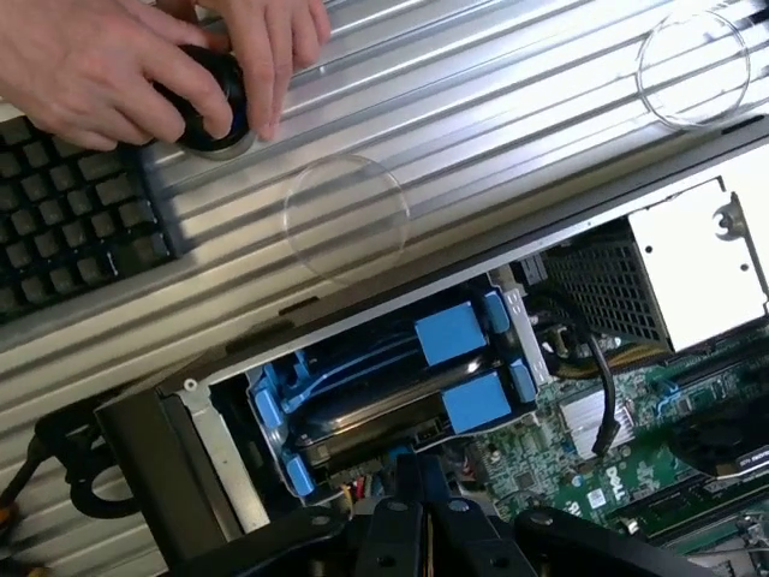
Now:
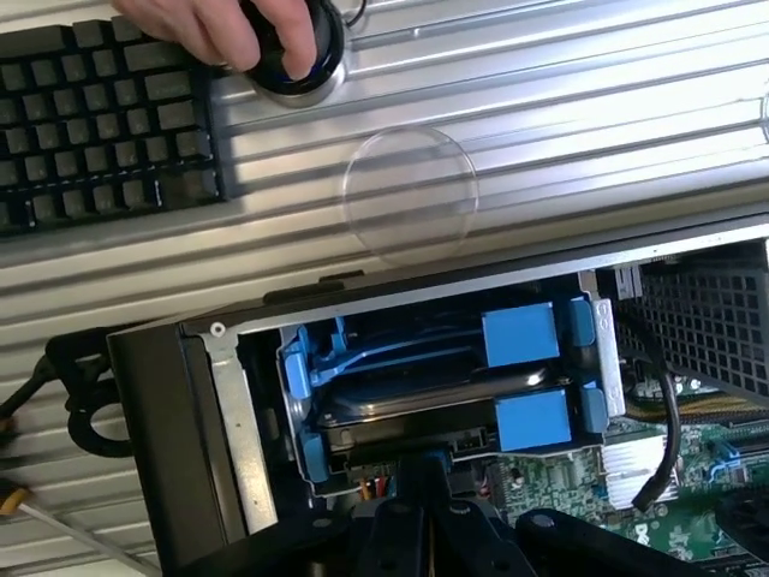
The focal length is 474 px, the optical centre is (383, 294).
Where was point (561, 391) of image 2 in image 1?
[493, 373]
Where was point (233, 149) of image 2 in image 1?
[175, 208]
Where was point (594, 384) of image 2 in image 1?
[519, 361]
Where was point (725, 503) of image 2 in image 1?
[676, 432]
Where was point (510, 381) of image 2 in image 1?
[453, 373]
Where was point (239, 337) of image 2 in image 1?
[210, 387]
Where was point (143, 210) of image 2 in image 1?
[101, 283]
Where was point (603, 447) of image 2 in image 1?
[563, 408]
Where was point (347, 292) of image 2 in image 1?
[296, 329]
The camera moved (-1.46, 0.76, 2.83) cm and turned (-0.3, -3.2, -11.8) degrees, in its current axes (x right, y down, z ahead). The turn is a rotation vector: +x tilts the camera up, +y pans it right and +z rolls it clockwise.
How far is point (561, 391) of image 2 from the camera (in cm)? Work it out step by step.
Same point in image 1: (493, 373)
Lens distortion: small
Corrected for the turn = (493, 373) rotated by (0.3, 3.2, 11.8) degrees = (502, 395)
Disparity in x = 502 - 561 = -59 px
Pixels from centre = 502 - 383 = 119 px
Depth = (focal length * move right - pixels from centre * move ahead) / disparity = (474 * (-1.46) - 119 * 2.83) / (-59) = (-692.04 - 336.77) / (-59) = -1028.81 / (-59) = 17.4 cm
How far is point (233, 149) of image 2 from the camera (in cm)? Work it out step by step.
Same point in image 1: (175, 208)
Lens distortion: small
Corrected for the turn = (175, 208) rotated by (0.3, 3.2, 11.8) degrees = (227, 170)
Disparity in y = 170 - 149 = 21 px
Pixels from centre = 170 - 294 = -124 px
Depth = (focal length * move down - pixels from centre * move ahead) / disparity = (474 * 0.76 - (-124) * 2.83) / 21 = (360.24 - (-350.92)) / 21 = 711.16 / 21 = 33.9 cm
